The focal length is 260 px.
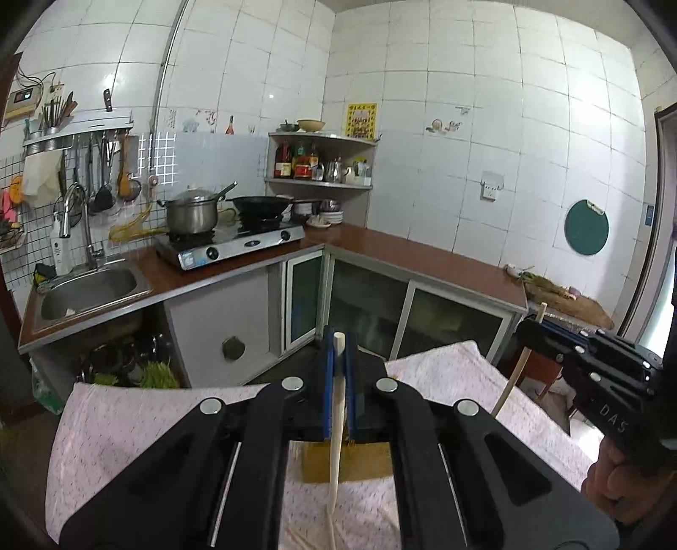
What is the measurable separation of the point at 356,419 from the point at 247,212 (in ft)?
4.350

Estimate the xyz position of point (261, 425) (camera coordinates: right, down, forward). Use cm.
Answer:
(-2.1, 4.3, 6.0)

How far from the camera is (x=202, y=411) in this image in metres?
0.061

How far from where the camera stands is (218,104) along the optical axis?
117.7 cm

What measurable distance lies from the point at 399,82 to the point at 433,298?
1495 mm

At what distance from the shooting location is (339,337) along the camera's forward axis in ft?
0.346

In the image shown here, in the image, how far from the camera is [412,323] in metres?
1.287

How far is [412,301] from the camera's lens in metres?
1.237

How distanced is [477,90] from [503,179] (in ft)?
2.016

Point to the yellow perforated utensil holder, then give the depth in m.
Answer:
(364,463), 0.285 m

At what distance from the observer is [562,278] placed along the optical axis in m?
1.199

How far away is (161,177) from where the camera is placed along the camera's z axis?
1067mm

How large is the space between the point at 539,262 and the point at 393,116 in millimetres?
1384

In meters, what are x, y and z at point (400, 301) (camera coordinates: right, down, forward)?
(0.318, 0.156, 1.302)

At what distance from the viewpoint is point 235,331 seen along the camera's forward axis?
116.8 centimetres

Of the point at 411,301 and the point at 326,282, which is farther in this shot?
the point at 326,282

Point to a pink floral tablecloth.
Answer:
(127, 423)

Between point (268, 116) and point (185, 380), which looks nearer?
point (185, 380)

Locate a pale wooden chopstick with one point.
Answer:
(334, 461)

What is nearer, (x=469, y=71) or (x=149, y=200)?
(x=149, y=200)
